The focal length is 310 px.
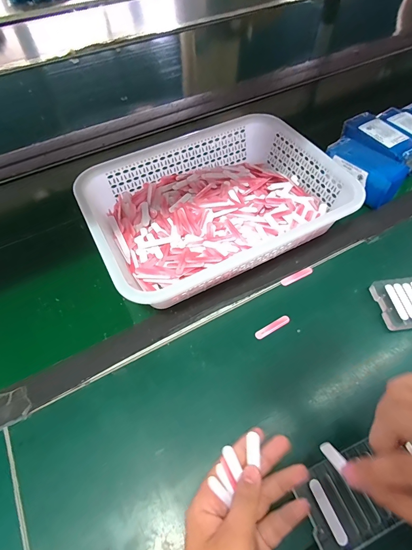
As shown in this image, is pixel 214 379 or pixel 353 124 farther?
pixel 353 124

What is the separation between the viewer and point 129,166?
495 millimetres

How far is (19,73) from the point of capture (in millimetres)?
844

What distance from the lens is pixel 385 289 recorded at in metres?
0.42

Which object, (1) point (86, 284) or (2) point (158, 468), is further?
(1) point (86, 284)

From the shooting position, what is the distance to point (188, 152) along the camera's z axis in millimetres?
526

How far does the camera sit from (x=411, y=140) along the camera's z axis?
1.767ft

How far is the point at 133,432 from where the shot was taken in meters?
0.34

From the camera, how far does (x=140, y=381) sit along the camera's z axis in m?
0.37

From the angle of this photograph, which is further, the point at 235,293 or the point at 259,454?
the point at 235,293

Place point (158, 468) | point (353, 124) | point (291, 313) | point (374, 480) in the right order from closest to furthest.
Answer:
point (374, 480) → point (158, 468) → point (291, 313) → point (353, 124)

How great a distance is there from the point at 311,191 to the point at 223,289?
227mm

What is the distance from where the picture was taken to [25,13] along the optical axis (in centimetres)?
119.1

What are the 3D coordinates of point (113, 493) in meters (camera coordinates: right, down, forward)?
(-0.091, 0.214, 0.306)

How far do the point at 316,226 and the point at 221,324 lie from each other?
19.4 cm

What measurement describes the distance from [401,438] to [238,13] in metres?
1.29

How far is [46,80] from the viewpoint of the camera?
2.682 feet

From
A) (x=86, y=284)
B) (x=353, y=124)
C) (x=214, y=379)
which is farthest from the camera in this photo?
(x=353, y=124)

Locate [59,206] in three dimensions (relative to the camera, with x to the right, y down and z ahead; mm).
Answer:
(-262, -122, 560)

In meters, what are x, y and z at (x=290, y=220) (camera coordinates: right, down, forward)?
(0.129, -0.084, 0.479)

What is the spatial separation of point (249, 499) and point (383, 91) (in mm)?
1945

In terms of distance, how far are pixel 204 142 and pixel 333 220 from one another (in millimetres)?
252

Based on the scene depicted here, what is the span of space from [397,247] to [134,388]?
16.88 inches
